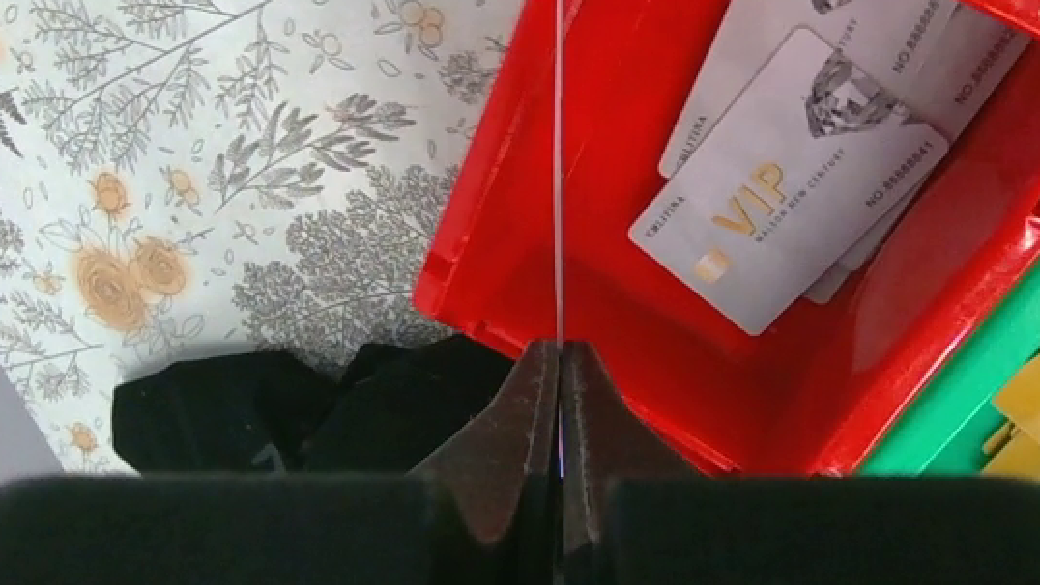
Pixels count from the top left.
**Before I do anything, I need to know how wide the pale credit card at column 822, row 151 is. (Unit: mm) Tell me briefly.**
I'd estimate 53 mm.

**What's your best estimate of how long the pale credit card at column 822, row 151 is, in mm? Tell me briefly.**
close to 85 mm

